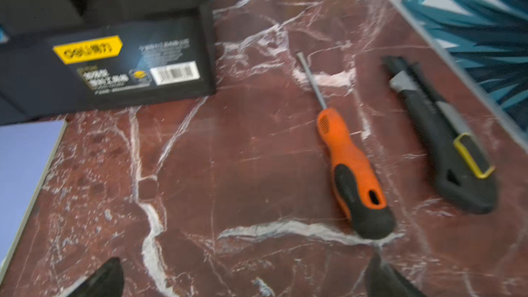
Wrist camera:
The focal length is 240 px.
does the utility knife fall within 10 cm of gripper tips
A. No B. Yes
A. No
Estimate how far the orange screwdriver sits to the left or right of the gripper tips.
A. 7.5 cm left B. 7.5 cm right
B. 7.5 cm right
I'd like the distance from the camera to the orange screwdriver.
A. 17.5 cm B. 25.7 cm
A. 17.5 cm
